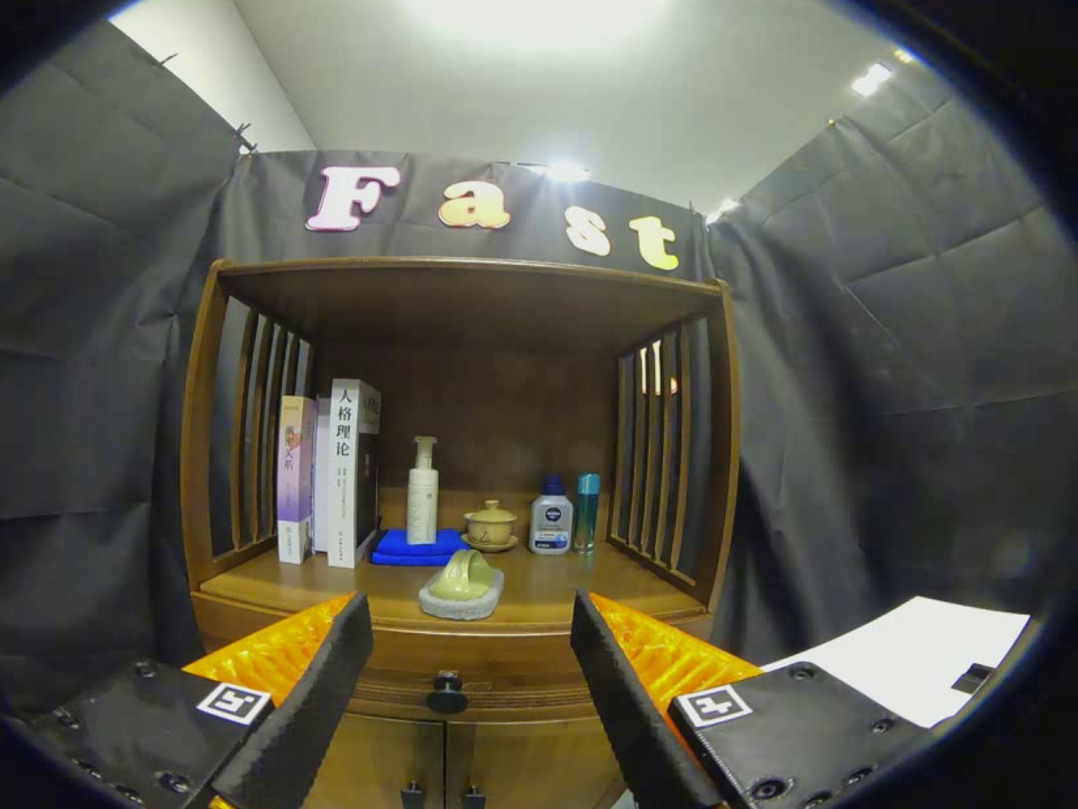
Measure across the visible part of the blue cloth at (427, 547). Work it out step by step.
Physical size ≈ 12.9 cm
Endpoints: (373, 547), (469, 547)
Size in the image = 469 − 373 = 96 px
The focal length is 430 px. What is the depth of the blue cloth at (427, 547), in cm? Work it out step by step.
Distance = focal length × physical size / size in the image = 430 × 12.9 / 96 = 57.8 cm
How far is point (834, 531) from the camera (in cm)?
75.0
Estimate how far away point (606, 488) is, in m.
0.722
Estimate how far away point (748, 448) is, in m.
1.018
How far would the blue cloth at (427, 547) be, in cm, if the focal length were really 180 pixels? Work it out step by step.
Distance = focal length × physical size / size in the image = 180 × 12.9 / 96 = 24.2 cm
